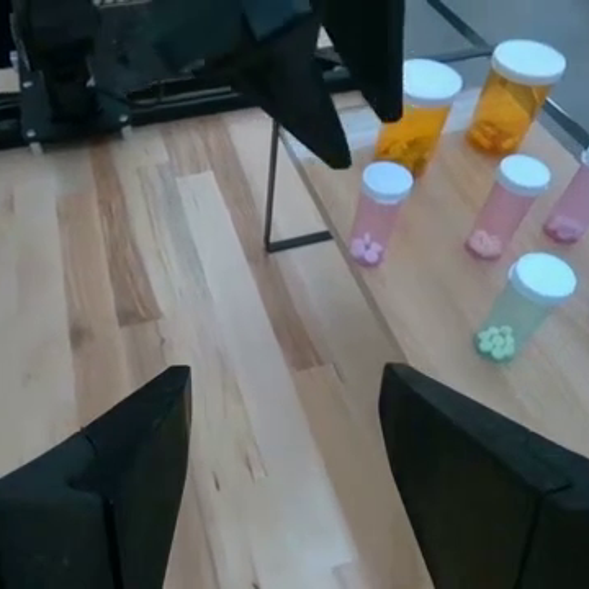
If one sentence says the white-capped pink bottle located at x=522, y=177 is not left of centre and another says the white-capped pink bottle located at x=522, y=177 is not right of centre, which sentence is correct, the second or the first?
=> the first
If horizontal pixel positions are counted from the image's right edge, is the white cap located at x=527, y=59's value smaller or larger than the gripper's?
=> smaller
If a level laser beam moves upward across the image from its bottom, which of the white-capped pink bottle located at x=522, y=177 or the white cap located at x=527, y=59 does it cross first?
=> the white-capped pink bottle
